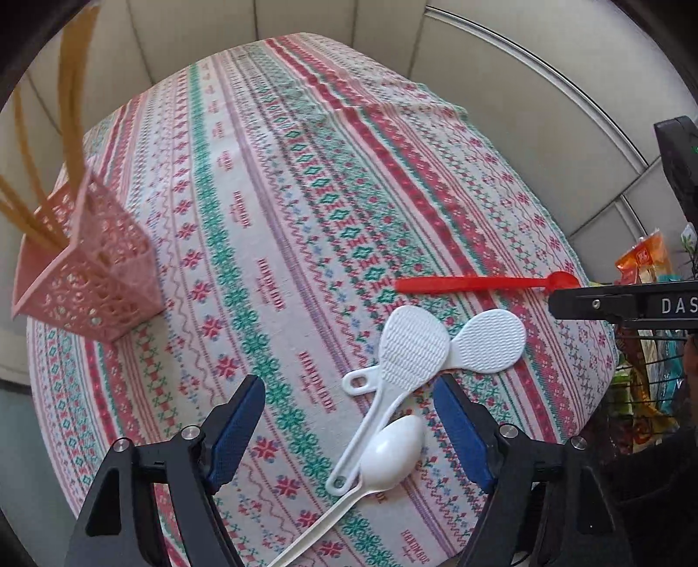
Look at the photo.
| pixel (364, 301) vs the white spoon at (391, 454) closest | The white spoon at (391, 454) |
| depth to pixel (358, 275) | 17.6 cm |
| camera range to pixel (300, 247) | 17.9 cm |
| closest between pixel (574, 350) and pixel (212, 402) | Pixel (212, 402) |
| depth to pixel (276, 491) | 13.0 cm |
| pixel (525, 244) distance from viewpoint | 20.0 cm |
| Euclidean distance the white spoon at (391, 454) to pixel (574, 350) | 18.5 cm |
